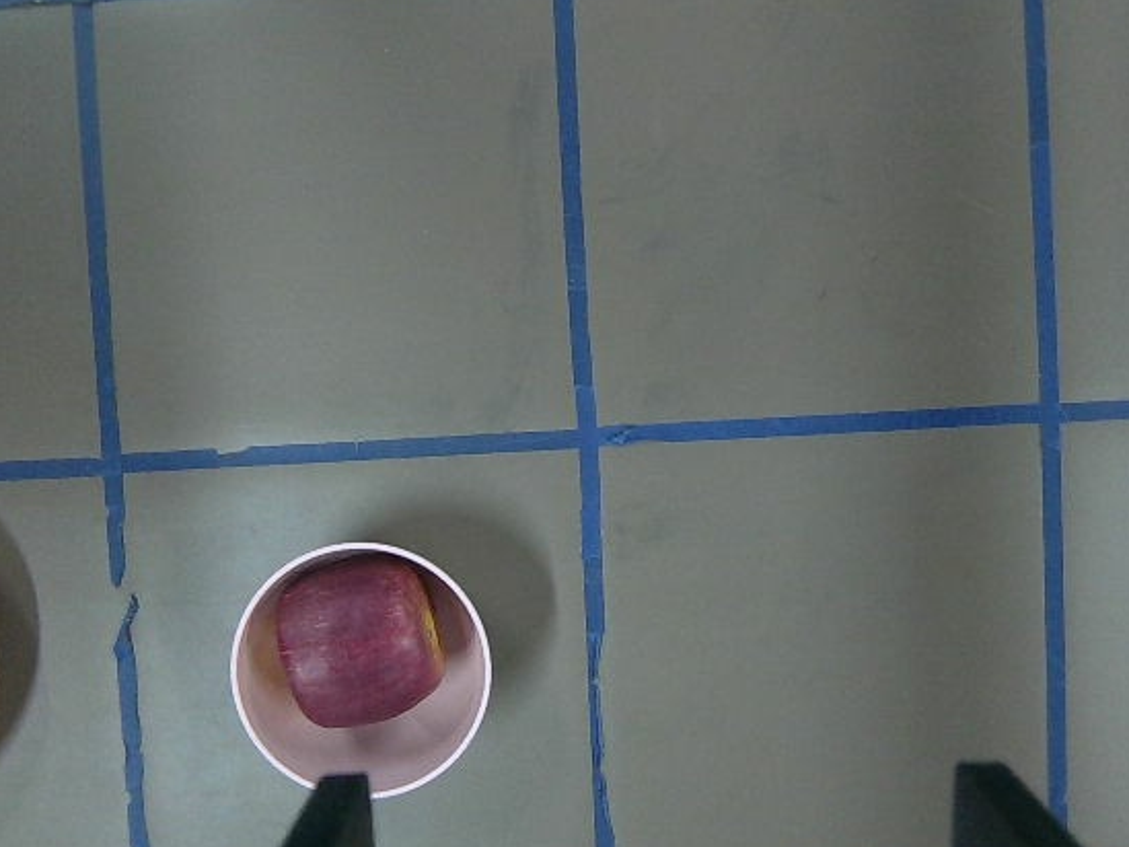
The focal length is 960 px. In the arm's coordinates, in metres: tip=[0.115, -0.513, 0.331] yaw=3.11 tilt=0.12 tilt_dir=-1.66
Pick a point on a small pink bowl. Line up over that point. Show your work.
Small pink bowl: pixel (406, 751)
Where the gripper would land: (612, 569)
Offset right in the picture ≈ -0.103 m
Offset up in the picture ≈ -0.084 m
Picture right, in the arm's axes = (cos(yaw), sin(yaw)) = (cos(3.11), sin(3.11)) = (-1.000, 0.032)
Picture up, in the arm's axes = (-sin(yaw), cos(yaw)) = (-0.032, -1.000)
Move = offset right × picture right + offset up × picture up = -0.103 × (-1.000, 0.032) + (-0.084) × (-0.032, -1.000) = (0.106, 0.081) m
Goal = tip + move = (0.115, -0.513) + (0.106, 0.081) = (0.221, -0.432) m
Distance to move = √(0.106² + 0.081²) = 0.133 m
Already lined up (within 0.02 m)? 0.133 ≥ 0.02, so no
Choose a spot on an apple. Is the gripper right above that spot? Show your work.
Apple: pixel (356, 623)
Where the gripper would land: (612, 569)
Offset right in the picture ≈ -0.120 m
Offset up in the picture ≈ -0.018 m
Picture right, in the arm's axes = (cos(yaw), sin(yaw)) = (cos(3.11), sin(3.11)) = (-1.000, 0.032)
Picture up, in the arm's axes = (-sin(yaw), cos(yaw)) = (-0.032, -1.000)
Move = offset right × picture right + offset up × picture up = -0.120 × (-1.000, 0.032) + (-0.018) × (-0.032, -1.000) = (0.121, 0.014) m
Goal = tip + move = (0.115, -0.513) + (0.121, 0.014) = (0.236, -0.499) m
Distance to move = √(0.121² + 0.014²) = 0.122 m
Lined up (within 0.02 m)? 0.122 ≥ 0.02, so no
